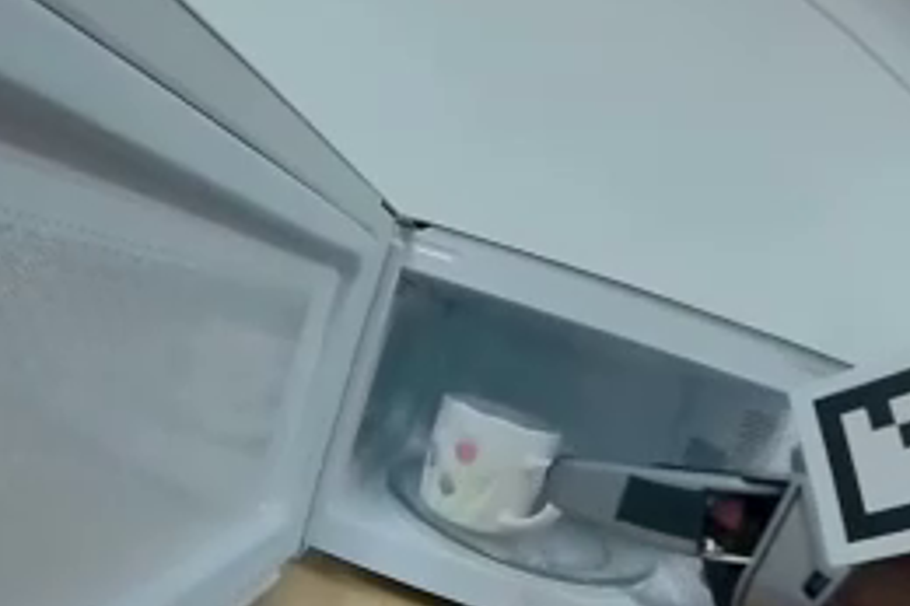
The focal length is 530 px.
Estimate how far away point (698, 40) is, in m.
1.128
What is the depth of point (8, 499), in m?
0.111
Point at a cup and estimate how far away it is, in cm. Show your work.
Location: (484, 464)
Edge pixels: (490, 404), (490, 530)
Size in pixels = 530 - 404 = 126 px
Real size ~ 9.6 cm
Depth = focal length * real size / size in pixels = 530 * 9.6 / 126 = 40.4 cm
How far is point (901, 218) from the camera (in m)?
1.399
